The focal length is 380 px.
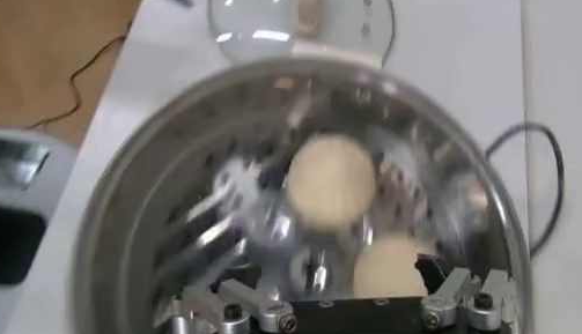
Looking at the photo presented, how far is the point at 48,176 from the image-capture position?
3.271ft

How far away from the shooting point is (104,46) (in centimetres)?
139.5

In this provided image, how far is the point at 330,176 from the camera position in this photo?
0.955 ft

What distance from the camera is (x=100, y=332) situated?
0.233m

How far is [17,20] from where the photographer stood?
1400 millimetres

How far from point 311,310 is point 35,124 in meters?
1.390

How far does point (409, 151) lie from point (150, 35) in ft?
1.320

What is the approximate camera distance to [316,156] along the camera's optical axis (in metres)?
0.297

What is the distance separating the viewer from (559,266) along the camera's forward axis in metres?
0.430

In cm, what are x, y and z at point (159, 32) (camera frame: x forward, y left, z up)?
(54.9, 18.1, 18.5)

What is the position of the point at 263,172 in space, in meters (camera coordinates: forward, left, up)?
(0.331, 0.023, -0.005)

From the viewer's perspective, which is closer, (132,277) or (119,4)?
(132,277)

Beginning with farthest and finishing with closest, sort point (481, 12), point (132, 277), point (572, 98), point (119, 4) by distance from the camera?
point (119, 4) → point (481, 12) → point (572, 98) → point (132, 277)

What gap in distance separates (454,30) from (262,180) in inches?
17.23

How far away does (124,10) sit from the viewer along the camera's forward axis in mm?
1459

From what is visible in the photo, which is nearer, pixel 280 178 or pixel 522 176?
pixel 280 178

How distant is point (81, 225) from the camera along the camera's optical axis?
24.0 cm

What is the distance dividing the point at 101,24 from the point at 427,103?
1455 millimetres

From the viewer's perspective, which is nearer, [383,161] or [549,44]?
[383,161]

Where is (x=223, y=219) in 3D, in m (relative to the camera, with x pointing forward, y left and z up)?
(0.315, 0.054, -0.042)

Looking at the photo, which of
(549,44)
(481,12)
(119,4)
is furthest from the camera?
(119,4)

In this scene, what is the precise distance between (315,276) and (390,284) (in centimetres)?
6.1

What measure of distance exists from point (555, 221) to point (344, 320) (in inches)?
17.16
